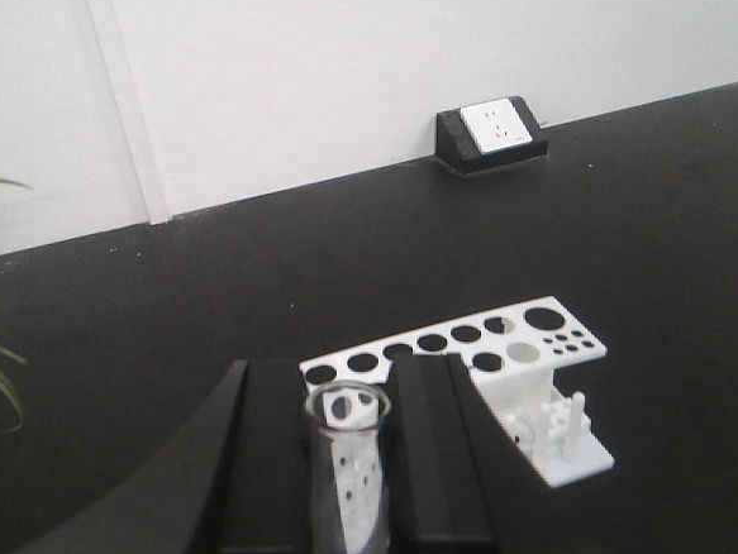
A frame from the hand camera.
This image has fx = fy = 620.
The range from the camera to the spot at pixel 244,175 is 88 centimeters.
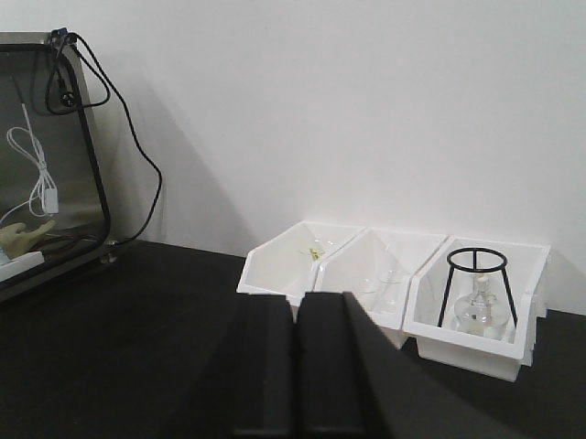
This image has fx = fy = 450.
The range from the camera to the spot at pixel 144,275 is 110 centimeters.
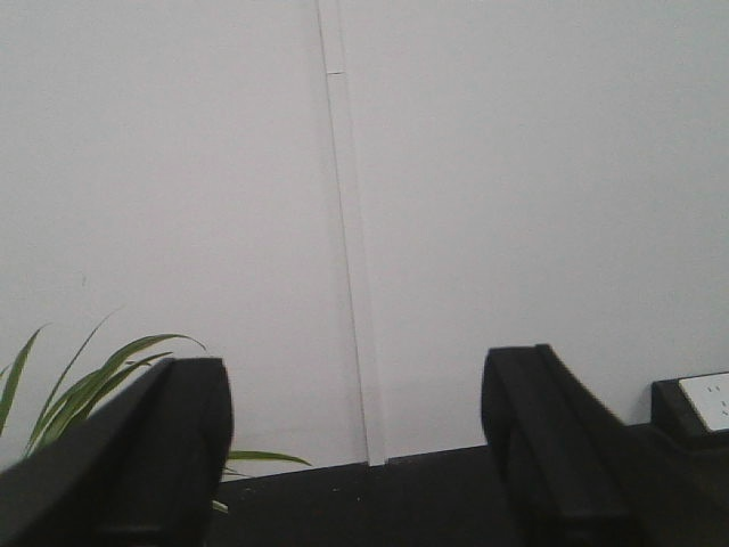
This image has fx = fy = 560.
The range from the camera to the spot at pixel 253,17 is 73 centimeters.
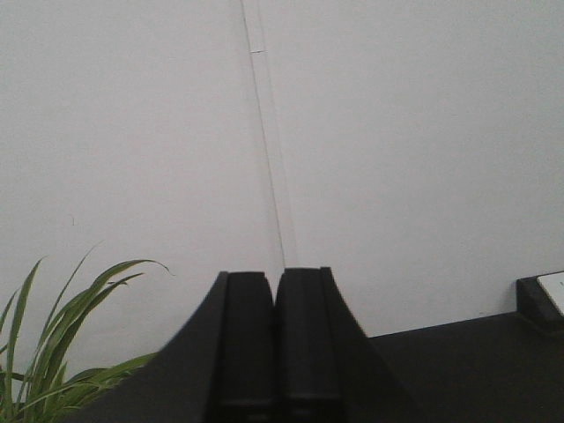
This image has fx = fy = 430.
The range from the camera to the spot at pixel 375,249 is 84 centimeters.
